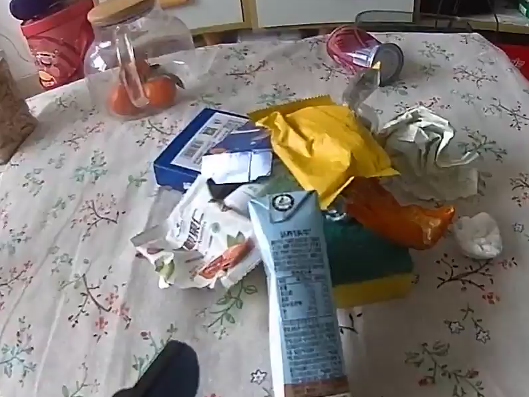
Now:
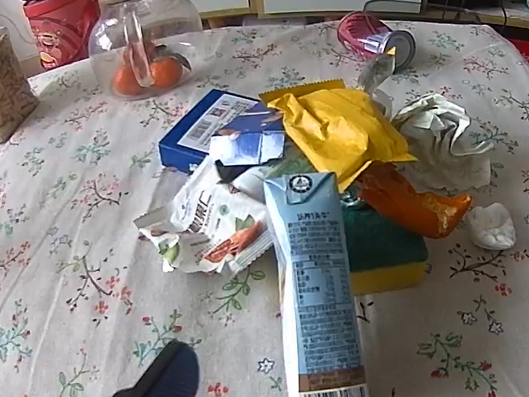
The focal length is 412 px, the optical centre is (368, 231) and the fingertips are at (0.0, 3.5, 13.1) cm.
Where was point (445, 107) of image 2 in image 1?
[429, 120]
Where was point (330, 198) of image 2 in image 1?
[312, 216]
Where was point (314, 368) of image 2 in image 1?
[298, 378]
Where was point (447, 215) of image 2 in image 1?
[432, 227]
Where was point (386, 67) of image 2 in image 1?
[371, 81]
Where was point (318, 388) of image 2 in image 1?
out of view
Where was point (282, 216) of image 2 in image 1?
[265, 234]
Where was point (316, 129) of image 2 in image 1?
[302, 147]
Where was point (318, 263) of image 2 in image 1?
[300, 278]
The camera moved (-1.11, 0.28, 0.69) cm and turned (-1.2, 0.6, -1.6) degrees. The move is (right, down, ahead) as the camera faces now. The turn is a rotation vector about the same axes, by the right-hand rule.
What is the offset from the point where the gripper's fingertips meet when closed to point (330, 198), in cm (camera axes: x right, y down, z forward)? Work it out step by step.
Match in image 1: (312, 216)
Lens distortion: small
Corrected for the turn = (312, 216) rotated by (1.2, -0.6, 1.6) degrees = (308, 206)
Disparity in x = 308 - 330 = -22 px
Pixels from centre = 308 - 368 = -60 px
Depth = (focal length * move right - pixels from centre * move ahead) / disparity = (412 * (-1.11) - (-60) * 0.69) / (-22) = (-457.32 - (-41.4)) / (-22) = -415.92 / (-22) = 18.9 cm
Right of the camera = (x - centre x) * depth / focal length = (330 - 368) * 18.9 / 412 = -1.7 cm
Down from the camera = (y - centre y) * depth / focal length = (198 - 231) * 18.9 / 412 = -1.5 cm
From the fingertips = (right, down, depth) - fingertips = (-1.7, -1.5, 18.9) - (0.0, 3.5, 13.1) = (-1.7, -5.0, 5.8) cm
Between the fingers? no
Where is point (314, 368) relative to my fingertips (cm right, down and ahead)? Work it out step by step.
Match in image 1: (298, 378)
Lens distortion: small
Corrected for the turn = (298, 378) rotated by (1.2, -0.6, 1.6) degrees = (290, 367)
Disparity in x = 290 - 314 = -24 px
Pixels from centre = 290 - 368 = -78 px
Depth = (focal length * move right - pixels from centre * move ahead) / disparity = (412 * (-1.11) - (-78) * 0.69) / (-24) = (-457.32 - (-53.82)) / (-24) = -403.5 / (-24) = 16.8 cm
Right of the camera ≈ -2.3 cm
Down from the camera ≈ 5.9 cm
From the fingertips = (right, down, depth) - fingertips = (-2.3, 5.9, 16.8) - (0.0, 3.5, 13.1) = (-2.3, 2.4, 3.7) cm
Between the fingers? no
